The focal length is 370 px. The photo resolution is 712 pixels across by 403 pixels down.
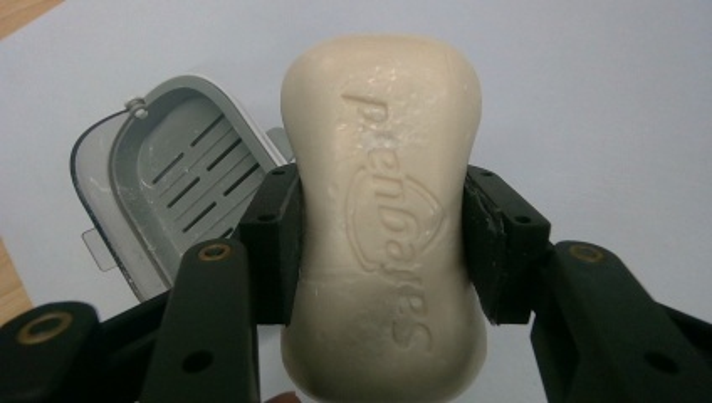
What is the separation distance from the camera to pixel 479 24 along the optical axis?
0.761 feet

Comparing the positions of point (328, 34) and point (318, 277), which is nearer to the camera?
point (318, 277)

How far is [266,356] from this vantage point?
7.98 inches

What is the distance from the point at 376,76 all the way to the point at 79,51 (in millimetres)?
254

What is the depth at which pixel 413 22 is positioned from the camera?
0.767ft

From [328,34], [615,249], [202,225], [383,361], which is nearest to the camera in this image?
[383,361]

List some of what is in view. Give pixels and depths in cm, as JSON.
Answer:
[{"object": "cream soap bar", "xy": [385, 219], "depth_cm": 8.0}, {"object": "grey soap dish", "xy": [173, 180], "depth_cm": 19.0}]

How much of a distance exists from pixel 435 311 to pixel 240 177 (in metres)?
0.131

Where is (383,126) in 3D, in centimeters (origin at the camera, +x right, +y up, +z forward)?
(0.6, 1.6, 7.9)

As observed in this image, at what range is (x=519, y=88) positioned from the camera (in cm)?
22.4

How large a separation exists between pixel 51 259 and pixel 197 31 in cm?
16.7

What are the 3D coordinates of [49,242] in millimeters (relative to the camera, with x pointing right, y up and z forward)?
(-184, -24, 217)

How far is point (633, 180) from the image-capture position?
21.3 cm

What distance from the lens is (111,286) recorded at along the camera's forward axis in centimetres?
21.2

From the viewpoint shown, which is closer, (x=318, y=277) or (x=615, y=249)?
(x=318, y=277)

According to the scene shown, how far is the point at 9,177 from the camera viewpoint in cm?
22.4

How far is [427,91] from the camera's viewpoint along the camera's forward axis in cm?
7.8

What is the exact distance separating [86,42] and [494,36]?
0.869 feet
